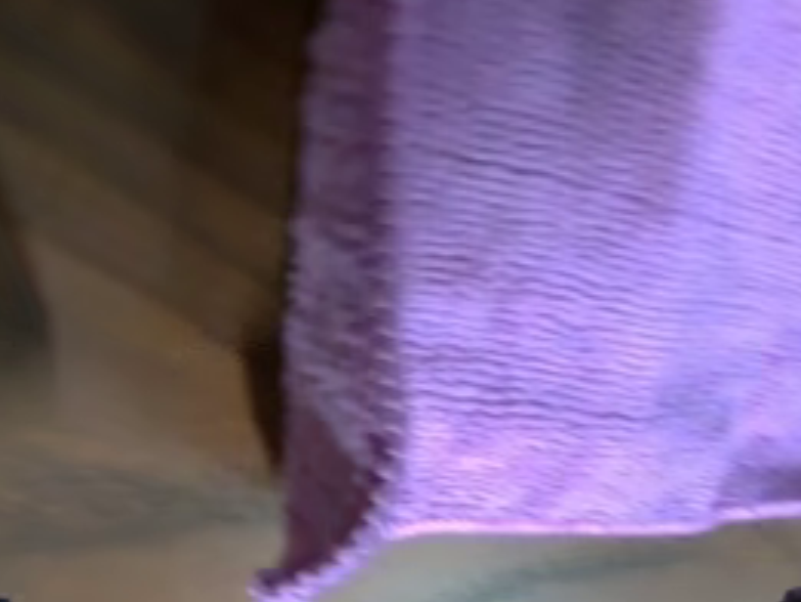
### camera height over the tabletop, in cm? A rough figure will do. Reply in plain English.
It's 10 cm up.

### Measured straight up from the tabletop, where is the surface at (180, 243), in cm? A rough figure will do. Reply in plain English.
Its height is 0 cm.

